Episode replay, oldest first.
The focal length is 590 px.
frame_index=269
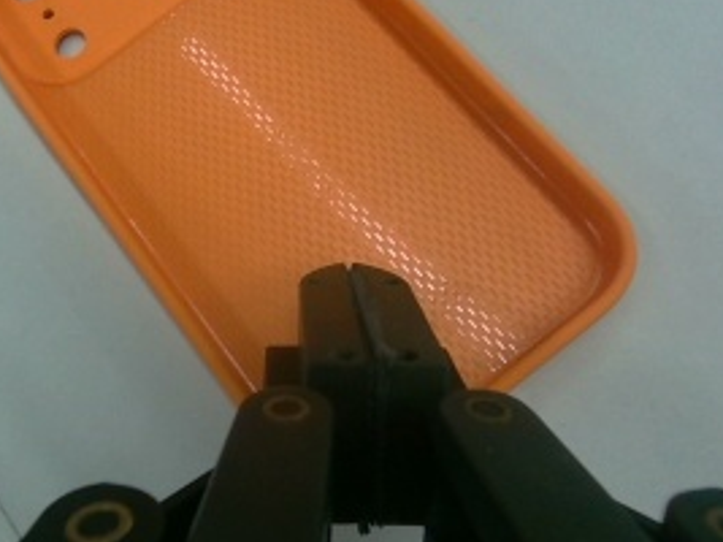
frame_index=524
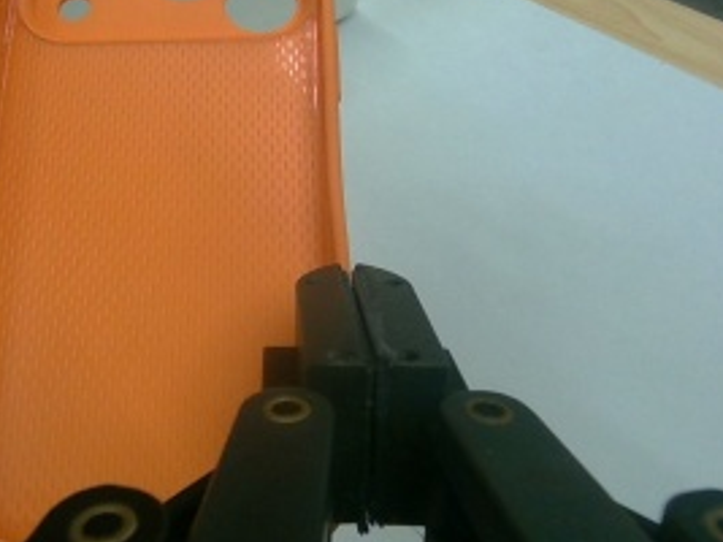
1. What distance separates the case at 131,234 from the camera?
13.1 centimeters or so.
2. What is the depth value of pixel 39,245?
The camera is 12.7 centimeters from pixel 39,245.
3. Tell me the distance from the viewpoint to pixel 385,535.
It's 20.8 centimeters away.
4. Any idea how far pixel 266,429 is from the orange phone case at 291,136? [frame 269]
roughly 7.6 centimeters
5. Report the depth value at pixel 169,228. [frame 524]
Approximately 13.1 centimeters.
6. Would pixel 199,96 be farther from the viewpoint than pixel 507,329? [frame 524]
No
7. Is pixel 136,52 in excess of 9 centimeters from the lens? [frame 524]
Yes
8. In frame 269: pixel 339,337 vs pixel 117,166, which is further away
pixel 117,166
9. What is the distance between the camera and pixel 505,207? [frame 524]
The depth is 30.1 centimeters.
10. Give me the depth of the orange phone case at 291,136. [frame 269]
Roughly 12.4 centimeters from the viewpoint.
